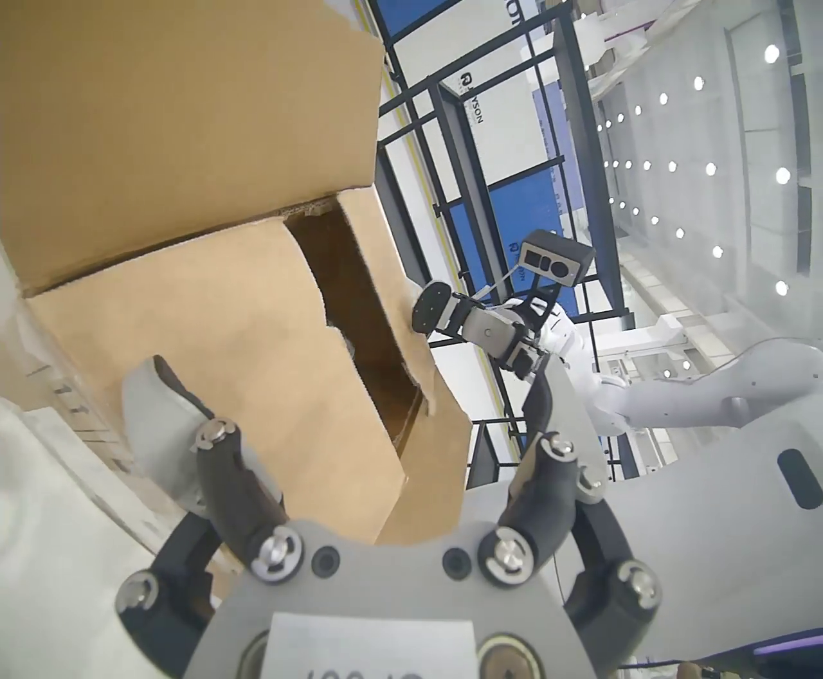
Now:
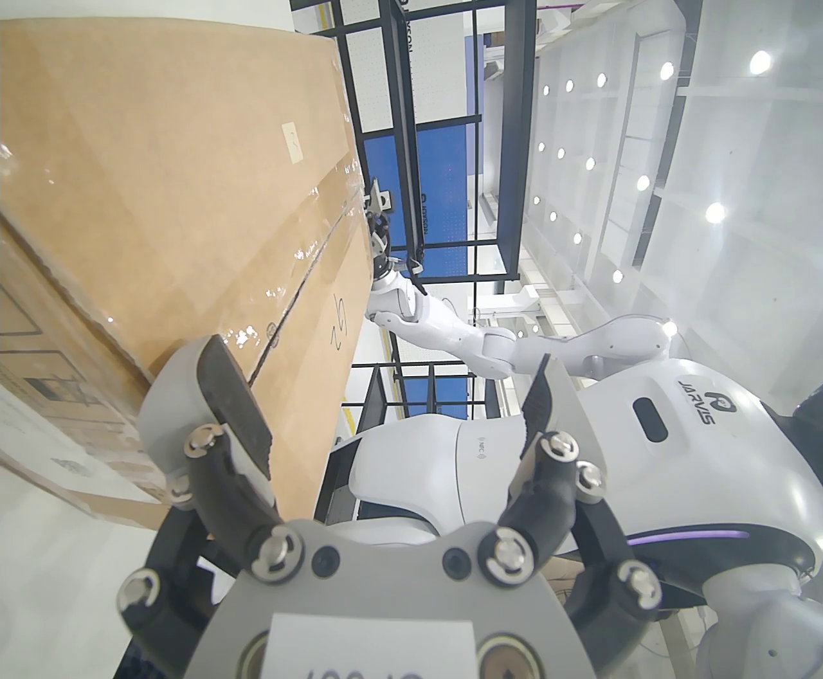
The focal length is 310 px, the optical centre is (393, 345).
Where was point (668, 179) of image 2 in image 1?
[812, 166]
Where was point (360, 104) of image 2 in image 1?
[441, 179]
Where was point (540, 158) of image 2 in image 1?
[648, 177]
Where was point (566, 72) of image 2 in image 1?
[656, 87]
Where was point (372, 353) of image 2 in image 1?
[481, 410]
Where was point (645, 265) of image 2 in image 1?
[814, 270]
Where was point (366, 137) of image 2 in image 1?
[450, 206]
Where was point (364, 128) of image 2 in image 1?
[447, 199]
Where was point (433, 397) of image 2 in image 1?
hidden
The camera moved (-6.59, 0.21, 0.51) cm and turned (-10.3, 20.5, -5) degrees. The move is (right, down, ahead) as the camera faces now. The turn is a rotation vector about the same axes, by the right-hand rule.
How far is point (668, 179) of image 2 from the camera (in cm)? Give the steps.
In image 1: (812, 166)
Lens distortion: too large to triangulate
Depth ≈ 363.7 cm
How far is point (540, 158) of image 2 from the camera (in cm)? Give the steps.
In image 1: (648, 177)
Lens distortion: too large to triangulate
Depth ≈ 527.1 cm
